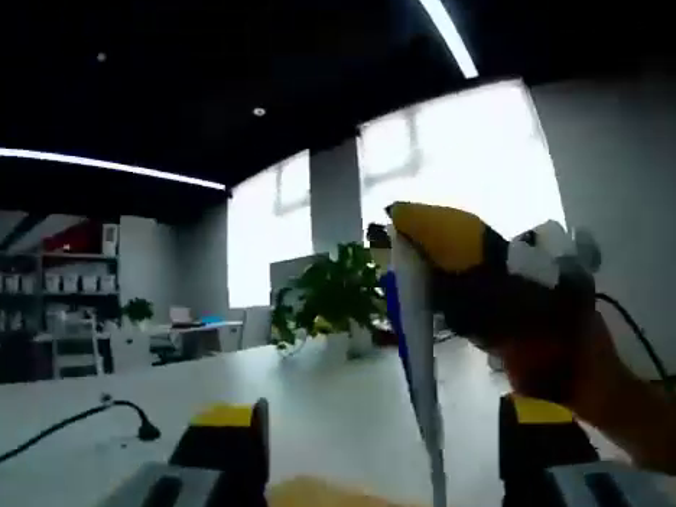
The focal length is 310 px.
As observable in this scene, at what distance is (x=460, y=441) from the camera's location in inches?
11.45

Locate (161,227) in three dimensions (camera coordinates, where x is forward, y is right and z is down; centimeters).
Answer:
(496.1, -329.7, -52.5)

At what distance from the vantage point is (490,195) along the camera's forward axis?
2.236m

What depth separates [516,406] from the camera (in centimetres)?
8.1

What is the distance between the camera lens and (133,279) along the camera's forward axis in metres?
4.336

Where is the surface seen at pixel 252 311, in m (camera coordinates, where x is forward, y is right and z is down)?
(2.222, -0.658, 0.428)

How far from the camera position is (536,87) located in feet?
6.313

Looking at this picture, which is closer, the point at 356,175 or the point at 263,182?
the point at 356,175

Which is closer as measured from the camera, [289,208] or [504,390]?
[504,390]

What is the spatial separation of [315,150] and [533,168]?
231.9 cm

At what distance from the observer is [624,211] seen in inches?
57.89

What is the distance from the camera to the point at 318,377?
69.0 centimetres

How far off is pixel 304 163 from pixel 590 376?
3609 millimetres

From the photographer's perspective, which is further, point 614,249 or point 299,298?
point 614,249

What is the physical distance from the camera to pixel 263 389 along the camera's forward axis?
610 mm

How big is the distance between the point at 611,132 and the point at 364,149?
7.790 ft
